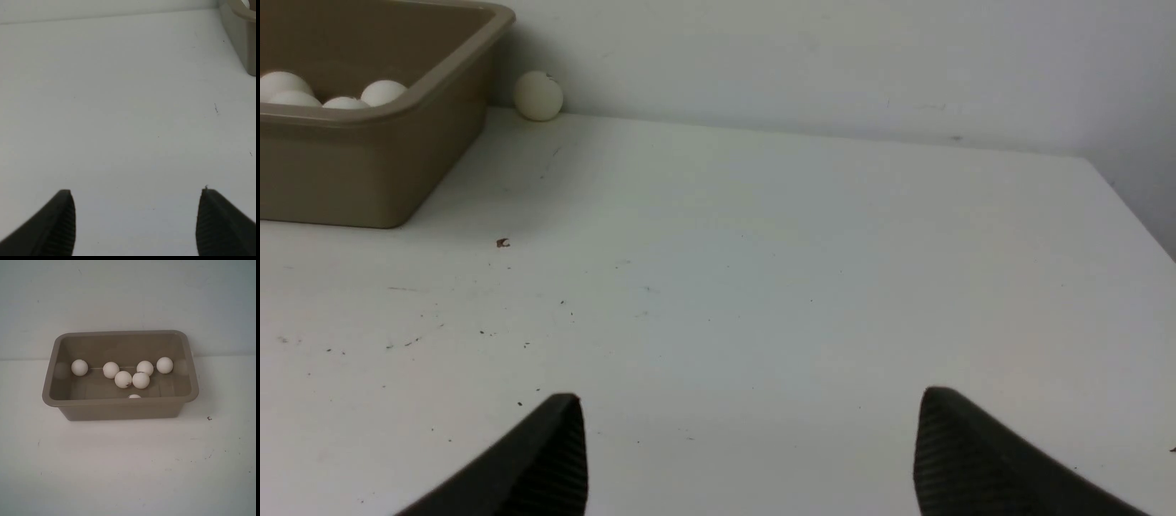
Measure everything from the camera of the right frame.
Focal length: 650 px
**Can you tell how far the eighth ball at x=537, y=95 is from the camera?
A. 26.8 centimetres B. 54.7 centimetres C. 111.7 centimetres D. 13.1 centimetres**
B. 54.7 centimetres

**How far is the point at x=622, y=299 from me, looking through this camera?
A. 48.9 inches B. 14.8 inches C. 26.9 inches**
B. 14.8 inches

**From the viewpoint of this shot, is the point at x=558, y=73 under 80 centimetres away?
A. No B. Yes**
B. Yes

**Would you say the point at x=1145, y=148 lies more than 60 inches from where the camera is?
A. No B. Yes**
A. No

